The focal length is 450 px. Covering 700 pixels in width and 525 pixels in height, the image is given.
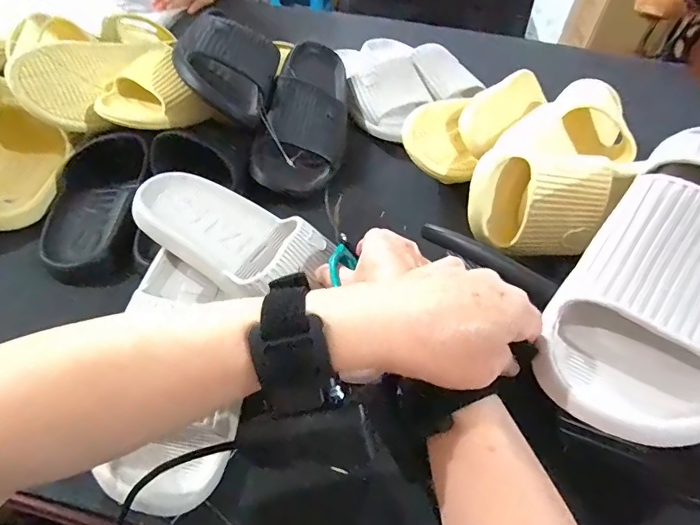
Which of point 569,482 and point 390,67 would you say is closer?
point 569,482

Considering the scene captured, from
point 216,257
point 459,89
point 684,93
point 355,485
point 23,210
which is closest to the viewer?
point 355,485

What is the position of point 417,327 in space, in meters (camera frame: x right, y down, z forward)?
(0.032, 0.031, 0.216)

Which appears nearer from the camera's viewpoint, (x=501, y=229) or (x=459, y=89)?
(x=501, y=229)

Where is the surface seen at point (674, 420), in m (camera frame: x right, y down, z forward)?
(0.171, 0.083, 0.244)

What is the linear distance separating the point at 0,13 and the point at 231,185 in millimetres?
717

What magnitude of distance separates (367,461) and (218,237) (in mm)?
235

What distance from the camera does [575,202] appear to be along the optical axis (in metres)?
0.42

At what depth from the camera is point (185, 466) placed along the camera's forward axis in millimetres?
311

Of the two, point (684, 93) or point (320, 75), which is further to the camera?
point (684, 93)

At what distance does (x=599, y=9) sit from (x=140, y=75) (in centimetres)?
246.8

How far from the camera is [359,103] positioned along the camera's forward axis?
655mm

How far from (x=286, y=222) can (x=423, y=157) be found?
194 mm

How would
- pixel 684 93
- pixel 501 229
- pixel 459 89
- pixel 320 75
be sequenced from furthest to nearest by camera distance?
pixel 684 93 → pixel 459 89 → pixel 320 75 → pixel 501 229

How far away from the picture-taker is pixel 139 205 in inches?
16.10

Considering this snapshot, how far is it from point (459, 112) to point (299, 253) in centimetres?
30.1

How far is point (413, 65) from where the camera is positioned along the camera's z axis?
67.2cm

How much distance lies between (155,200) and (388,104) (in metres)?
0.36

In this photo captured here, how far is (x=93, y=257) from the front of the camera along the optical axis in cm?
44.1

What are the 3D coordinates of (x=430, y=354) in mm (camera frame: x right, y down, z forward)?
(38, 44, 218)

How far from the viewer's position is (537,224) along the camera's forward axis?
0.43 m

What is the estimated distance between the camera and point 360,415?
0.727ft

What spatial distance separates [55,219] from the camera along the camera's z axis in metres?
0.48
